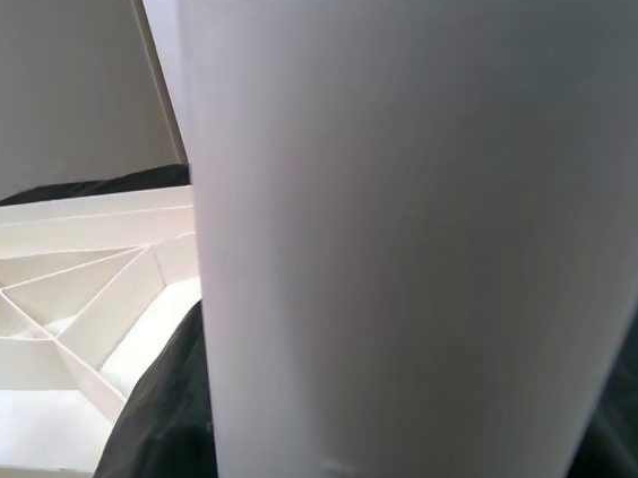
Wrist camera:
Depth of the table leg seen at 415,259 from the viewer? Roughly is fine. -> 50mm
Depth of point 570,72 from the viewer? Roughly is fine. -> 44mm
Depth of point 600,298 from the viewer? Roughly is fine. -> 54mm
